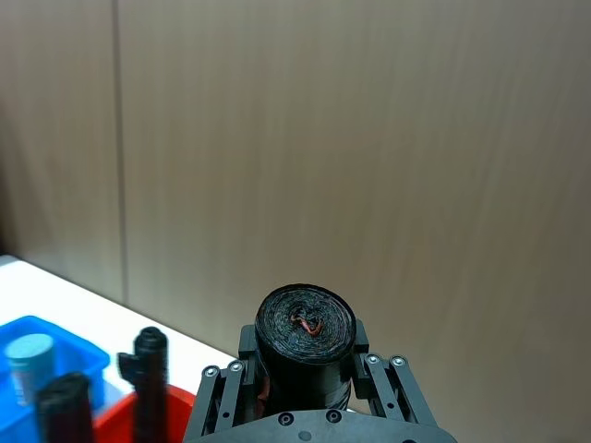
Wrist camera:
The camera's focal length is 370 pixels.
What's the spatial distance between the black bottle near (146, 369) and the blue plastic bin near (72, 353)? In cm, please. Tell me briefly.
Roughly 18.4 centimeters.
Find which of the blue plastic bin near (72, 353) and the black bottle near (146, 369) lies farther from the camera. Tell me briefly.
The blue plastic bin is the farther one.
